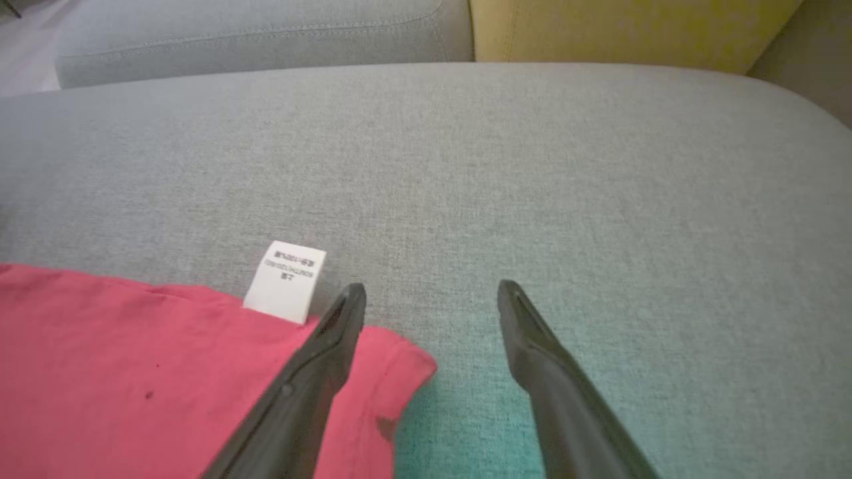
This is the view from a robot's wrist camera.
Teleop here, how wide is the white care label so I can set the jaws in inches?
Answer:
1.1
